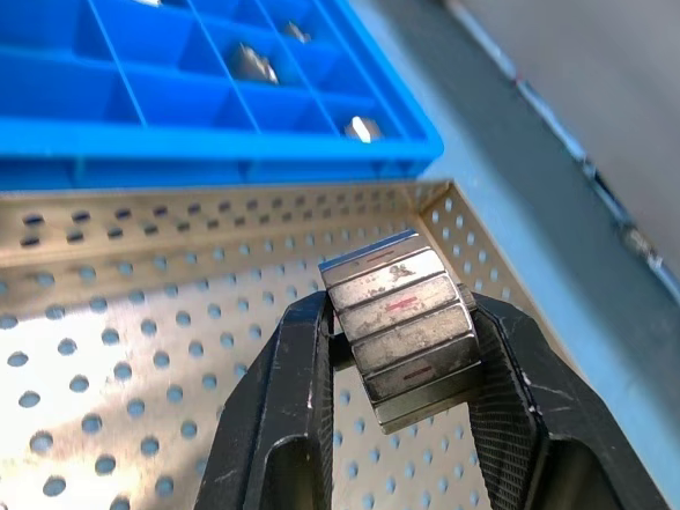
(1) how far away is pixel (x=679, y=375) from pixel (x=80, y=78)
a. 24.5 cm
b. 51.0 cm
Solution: b.
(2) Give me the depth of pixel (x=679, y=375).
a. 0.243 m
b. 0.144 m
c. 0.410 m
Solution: c.
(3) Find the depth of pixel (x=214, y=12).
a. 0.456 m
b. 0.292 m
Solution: b.
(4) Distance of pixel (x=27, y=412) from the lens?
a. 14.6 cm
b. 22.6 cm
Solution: a.
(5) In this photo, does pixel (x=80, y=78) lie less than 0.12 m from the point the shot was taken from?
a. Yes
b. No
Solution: b.
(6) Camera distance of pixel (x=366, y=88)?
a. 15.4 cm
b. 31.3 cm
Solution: b.
